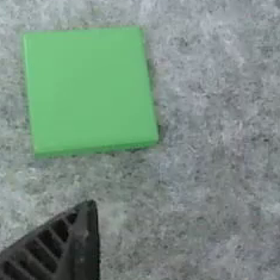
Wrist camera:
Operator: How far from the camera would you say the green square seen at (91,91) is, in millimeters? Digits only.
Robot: 156
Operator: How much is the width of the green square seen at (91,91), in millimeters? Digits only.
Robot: 36
